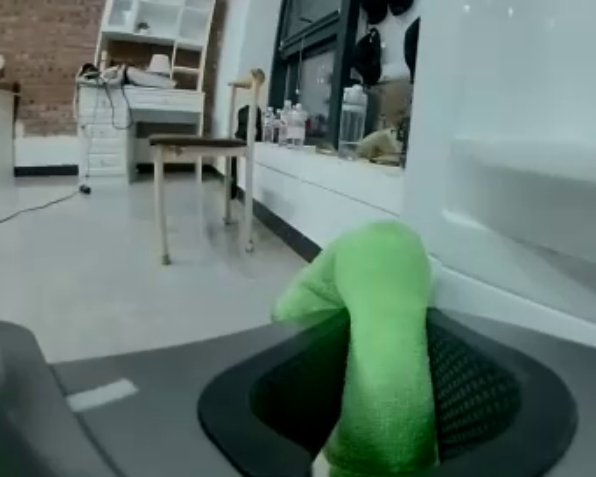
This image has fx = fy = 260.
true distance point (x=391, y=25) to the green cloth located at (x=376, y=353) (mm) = 1244
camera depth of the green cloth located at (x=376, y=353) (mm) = 90
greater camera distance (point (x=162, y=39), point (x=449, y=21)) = point (x=162, y=39)
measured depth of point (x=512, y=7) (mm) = 64
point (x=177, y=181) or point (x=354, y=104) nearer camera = point (x=354, y=104)
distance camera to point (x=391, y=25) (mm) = 843
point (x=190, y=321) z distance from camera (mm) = 694
